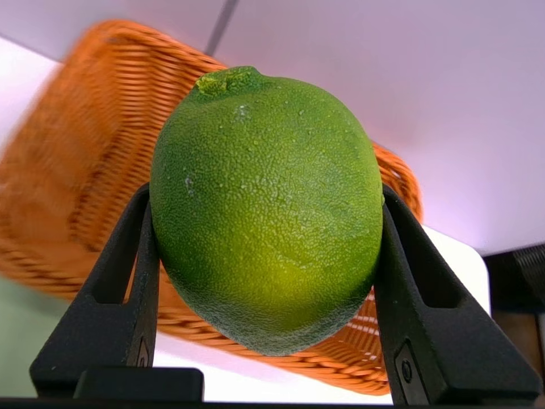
Operator: Check whether the fruit measures more than 4 cm from side to side. Reply YES or NO.
Robot: YES
